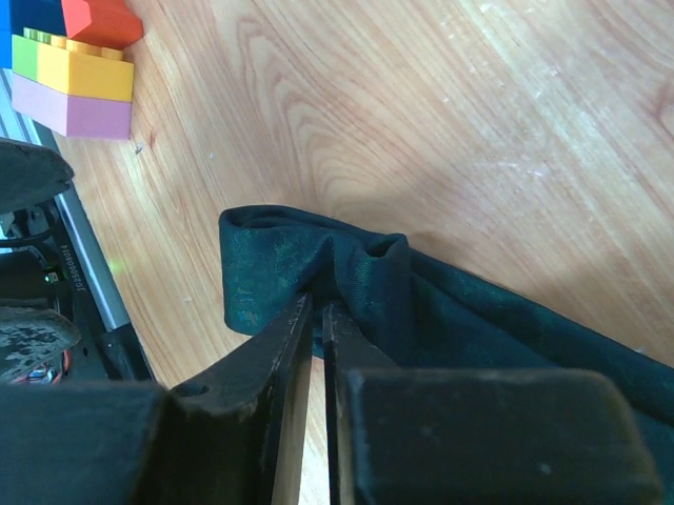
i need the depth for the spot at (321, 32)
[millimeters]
156 mm

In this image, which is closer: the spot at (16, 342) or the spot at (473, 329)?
the spot at (16, 342)

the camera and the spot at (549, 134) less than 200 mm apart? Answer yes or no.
yes

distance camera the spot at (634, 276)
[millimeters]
111 mm

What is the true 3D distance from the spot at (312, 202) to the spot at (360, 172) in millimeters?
24 mm

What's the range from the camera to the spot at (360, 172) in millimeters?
155 mm

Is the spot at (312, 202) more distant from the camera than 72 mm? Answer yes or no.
yes

